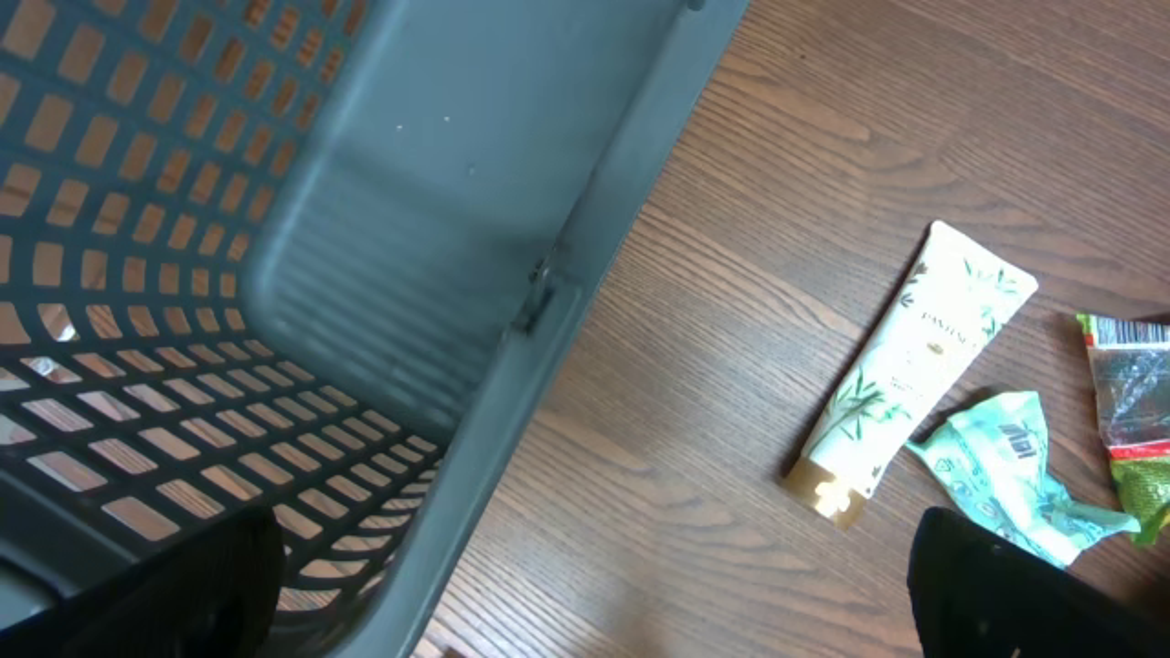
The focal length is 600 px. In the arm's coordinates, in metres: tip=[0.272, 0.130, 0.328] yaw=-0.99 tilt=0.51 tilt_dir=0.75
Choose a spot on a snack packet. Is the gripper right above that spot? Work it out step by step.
Snack packet: at (984, 454)
Where the gripper would land: (630, 400)
Offset right in the picture ≈ 0.226 m
Offset up in the picture ≈ -0.029 m
Picture right, in the arm's axes = (cos(yaw), sin(yaw)) = (cos(-0.99), sin(-0.99)) = (0.549, -0.836)
Picture up, in the arm's axes = (-sin(yaw), cos(yaw)) = (0.836, 0.549)
Move = offset right × picture right + offset up × picture up = 0.226 × (0.549, -0.836) + (-0.029) × (0.836, 0.549) = (0.100, -0.205) m
New position = tip + move = (0.272, 0.130) + (0.100, -0.205) = (0.372, -0.075) m
Length of the move = √(0.100² + (-0.205)²) = 0.228 m
Lined up (within 0.02 m)? 0.228 ≥ 0.02, so no
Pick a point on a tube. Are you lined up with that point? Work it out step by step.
Tube: at (964, 291)
Where the gripper would land: (630, 400)
Offset right in the picture ≈ 0.220 m
Offset up in the picture ≈ 0.077 m
Picture right, in the arm's axes = (cos(yaw), sin(yaw)) = (cos(-0.99), sin(-0.99)) = (0.549, -0.836)
Picture up, in the arm's axes = (-sin(yaw), cos(yaw)) = (0.836, 0.549)
Move = offset right × picture right + offset up × picture up = 0.220 × (0.549, -0.836) + 0.077 × (0.836, 0.549) = (0.185, -0.142) m
New position = tip + move = (0.272, 0.130) + (0.185, -0.142) = (0.457, -0.012) m
Length of the move = √(0.185² + (-0.142)²) = 0.233 m
Lined up (within 0.02 m)? 0.233 ≥ 0.02, so no
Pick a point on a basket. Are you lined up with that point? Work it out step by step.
Basket: at (319, 209)
Where the gripper would land: (630, 400)
Offset right in the picture ≈ -0.245 m
Offset up in the picture ≈ 0.145 m
Picture right, in the arm's axes = (cos(yaw), sin(yaw)) = (cos(-0.99), sin(-0.99)) = (0.549, -0.836)
Picture up, in the arm's axes = (-sin(yaw), cos(yaw)) = (0.836, 0.549)
Move = offset right × picture right + offset up × picture up = -0.245 × (0.549, -0.836) + 0.145 × (0.836, 0.549) = (-0.013, 0.284) m
New position = tip + move = (0.272, 0.130) + (-0.013, 0.284) = (0.259, 0.414) m
Length of the move = √((-0.013)² + 0.284²) = 0.284 m
Lined up (within 0.02 m)? 0.284 ≥ 0.02, so no
